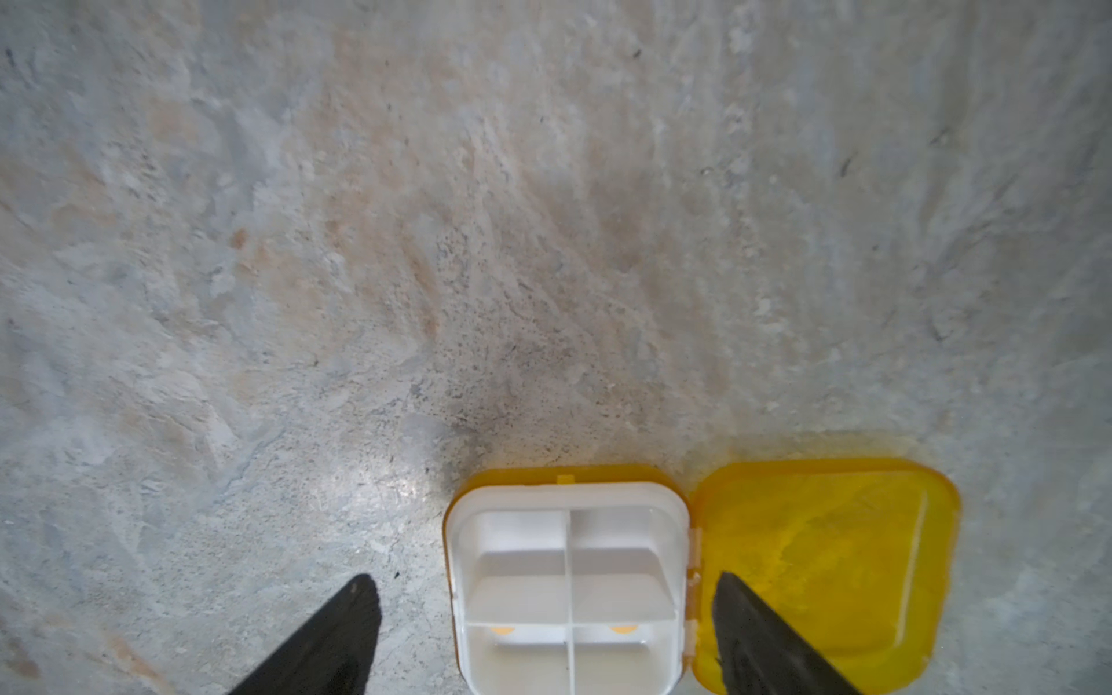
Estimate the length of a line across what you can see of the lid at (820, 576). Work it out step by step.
True size: about 7.9 cm
Endpoints: (692, 576), (947, 576)
Size in the image = 947 - 692 = 255 px
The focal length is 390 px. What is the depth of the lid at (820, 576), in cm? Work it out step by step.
Depth = focal length * true size / size in the image = 390 * 7.9 / 255 = 12.1 cm
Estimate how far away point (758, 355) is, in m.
0.111
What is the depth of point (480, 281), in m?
0.108
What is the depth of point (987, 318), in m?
0.107
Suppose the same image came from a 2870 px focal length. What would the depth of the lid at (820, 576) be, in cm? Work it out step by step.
Depth = focal length * true size / size in the image = 2870 * 7.9 / 255 = 88.9 cm
